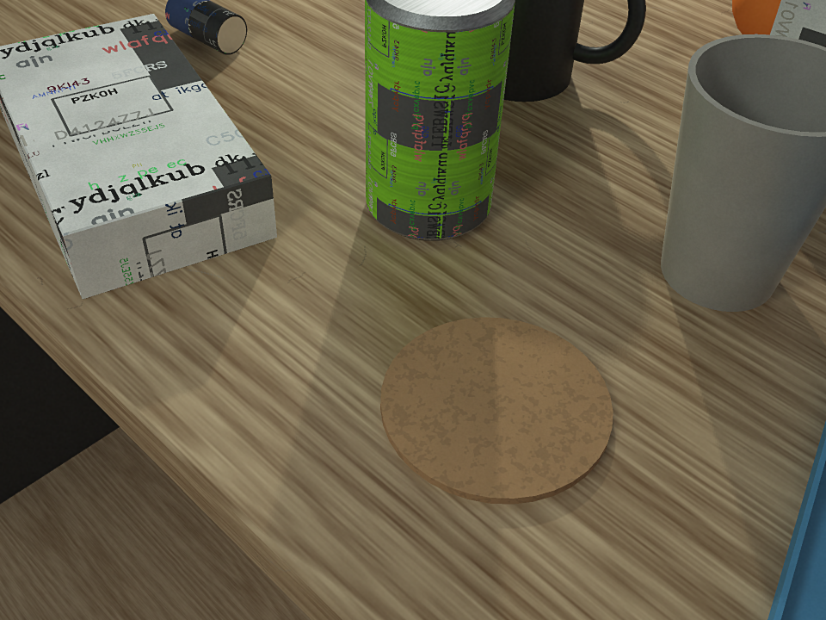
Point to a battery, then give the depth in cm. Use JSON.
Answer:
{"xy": [208, 23], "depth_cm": 57.6}

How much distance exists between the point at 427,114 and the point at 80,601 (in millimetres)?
847

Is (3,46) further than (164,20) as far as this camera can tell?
No

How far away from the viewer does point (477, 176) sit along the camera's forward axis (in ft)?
1.463

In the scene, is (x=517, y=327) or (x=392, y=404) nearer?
(x=392, y=404)

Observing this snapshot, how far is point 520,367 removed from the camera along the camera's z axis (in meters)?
0.405

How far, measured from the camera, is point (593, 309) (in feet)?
1.436

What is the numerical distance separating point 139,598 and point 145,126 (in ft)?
2.431

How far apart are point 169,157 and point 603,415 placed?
23.7 centimetres

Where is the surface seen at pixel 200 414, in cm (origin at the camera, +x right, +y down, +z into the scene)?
(-8.8, 4.4, 38.6)

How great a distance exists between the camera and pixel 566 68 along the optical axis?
561 millimetres

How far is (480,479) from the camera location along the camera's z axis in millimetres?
363

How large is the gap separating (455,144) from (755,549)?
21.3cm

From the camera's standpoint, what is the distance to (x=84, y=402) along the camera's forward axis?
1.145 m

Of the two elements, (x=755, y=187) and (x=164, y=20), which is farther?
(x=164, y=20)

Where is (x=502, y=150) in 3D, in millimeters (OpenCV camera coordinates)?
(51, -91, 527)

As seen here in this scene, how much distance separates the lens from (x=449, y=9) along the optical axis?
1.270 ft

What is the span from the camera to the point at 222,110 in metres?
0.475

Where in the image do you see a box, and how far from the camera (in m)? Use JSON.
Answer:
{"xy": [131, 153], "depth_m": 0.446}
